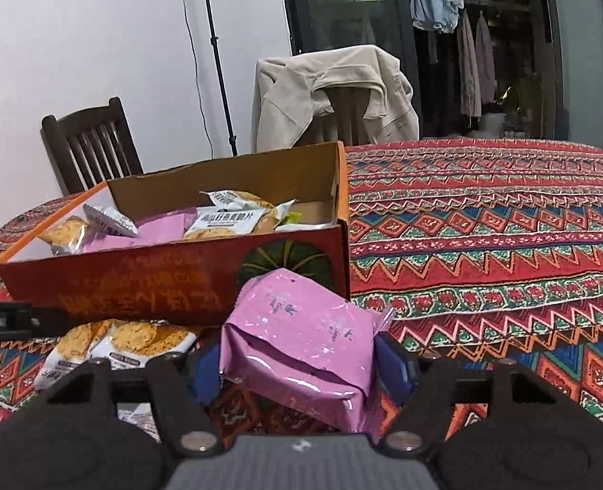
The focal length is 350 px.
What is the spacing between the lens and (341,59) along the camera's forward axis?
103.3 centimetres

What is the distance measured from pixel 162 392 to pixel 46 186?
101.0cm

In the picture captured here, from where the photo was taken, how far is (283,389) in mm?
115

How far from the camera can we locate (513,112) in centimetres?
301.8

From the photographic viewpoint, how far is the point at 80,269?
21.9cm

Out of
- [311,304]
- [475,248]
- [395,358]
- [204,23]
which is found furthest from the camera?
[204,23]

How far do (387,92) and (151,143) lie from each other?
3.119 feet

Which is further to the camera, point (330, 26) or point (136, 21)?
point (330, 26)

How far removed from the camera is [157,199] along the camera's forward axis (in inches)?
17.11

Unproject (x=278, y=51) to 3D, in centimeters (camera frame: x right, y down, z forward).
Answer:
(-12.7, -104.3, 167.4)

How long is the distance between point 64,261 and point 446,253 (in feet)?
0.999

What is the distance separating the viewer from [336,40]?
1.743 meters

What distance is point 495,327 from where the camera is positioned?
0.191 metres

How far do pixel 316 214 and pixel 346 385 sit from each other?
28.2 cm

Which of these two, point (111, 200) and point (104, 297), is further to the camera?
point (111, 200)

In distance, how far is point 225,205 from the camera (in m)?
0.342

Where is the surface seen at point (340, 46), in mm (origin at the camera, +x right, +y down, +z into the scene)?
(223, -1138, 1764)

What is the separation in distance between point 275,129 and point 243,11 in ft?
3.193

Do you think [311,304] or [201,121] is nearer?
[311,304]

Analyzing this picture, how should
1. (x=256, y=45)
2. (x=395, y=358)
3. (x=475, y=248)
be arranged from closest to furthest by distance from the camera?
(x=395, y=358)
(x=475, y=248)
(x=256, y=45)

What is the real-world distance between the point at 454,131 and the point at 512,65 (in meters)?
1.022

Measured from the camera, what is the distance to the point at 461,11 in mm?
2120

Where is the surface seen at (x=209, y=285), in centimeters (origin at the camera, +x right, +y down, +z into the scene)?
(-5.8, 2.5, 21.4)
